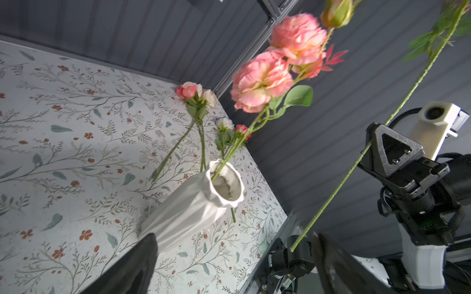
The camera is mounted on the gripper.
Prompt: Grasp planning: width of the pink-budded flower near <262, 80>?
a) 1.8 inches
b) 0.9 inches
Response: a

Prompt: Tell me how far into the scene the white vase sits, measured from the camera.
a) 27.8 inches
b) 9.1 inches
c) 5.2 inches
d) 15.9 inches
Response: b

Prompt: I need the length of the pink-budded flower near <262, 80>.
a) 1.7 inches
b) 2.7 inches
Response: b

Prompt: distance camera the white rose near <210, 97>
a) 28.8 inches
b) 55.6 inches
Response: a

